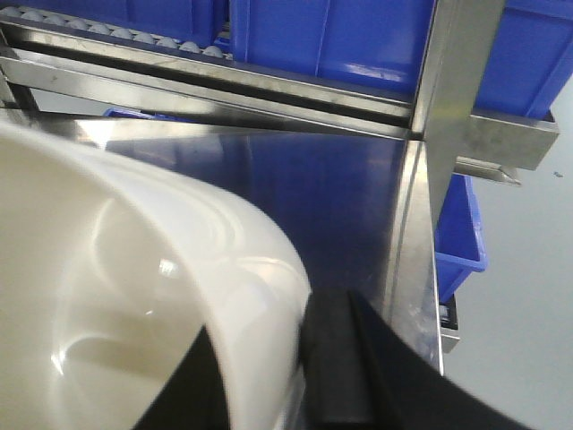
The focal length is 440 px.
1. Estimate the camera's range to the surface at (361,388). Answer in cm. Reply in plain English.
8.1cm.
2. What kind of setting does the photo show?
It shows a metal-framed rack or workstation with blue containers, standing over a plain grey floor.
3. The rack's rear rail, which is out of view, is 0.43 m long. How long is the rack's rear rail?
0.43 m
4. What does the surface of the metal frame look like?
It is shiny and silvery, with streaky reflections along its bars.
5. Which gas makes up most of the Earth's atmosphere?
Nitrogen
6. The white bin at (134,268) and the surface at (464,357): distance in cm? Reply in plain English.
Somewhere around 142.0cm.
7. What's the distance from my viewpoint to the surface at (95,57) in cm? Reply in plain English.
I'd say 61.1cm.
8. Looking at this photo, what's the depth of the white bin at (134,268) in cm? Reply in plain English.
I'd estimate 16.7cm.
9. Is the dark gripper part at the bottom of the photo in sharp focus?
No, it is blurred, while the metal frame behind it looks sharper.
